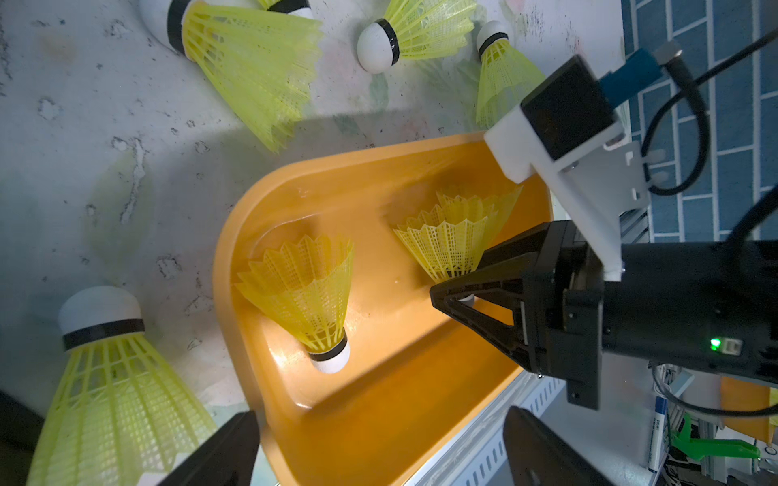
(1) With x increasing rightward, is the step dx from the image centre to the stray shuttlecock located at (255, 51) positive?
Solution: no
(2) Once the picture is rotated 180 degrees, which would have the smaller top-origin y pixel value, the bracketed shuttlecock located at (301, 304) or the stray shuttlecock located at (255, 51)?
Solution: the bracketed shuttlecock
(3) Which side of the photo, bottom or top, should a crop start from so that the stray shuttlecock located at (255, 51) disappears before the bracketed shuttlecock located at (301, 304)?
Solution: top
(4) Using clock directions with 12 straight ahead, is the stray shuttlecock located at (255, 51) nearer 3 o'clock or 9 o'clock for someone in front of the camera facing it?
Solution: 3 o'clock
